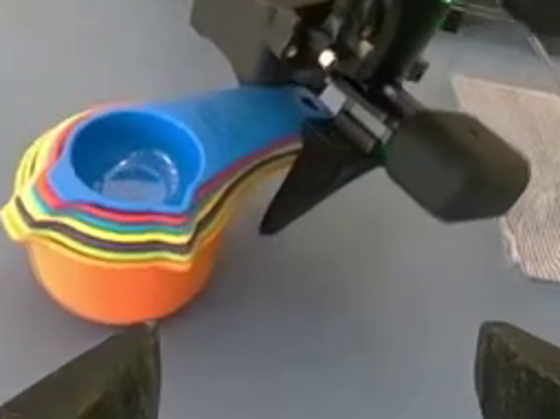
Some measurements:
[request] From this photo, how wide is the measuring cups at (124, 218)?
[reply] Around 0.074m.
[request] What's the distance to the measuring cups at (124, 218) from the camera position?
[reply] Around 0.260m.
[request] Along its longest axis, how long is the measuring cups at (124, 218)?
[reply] Around 0.105m.
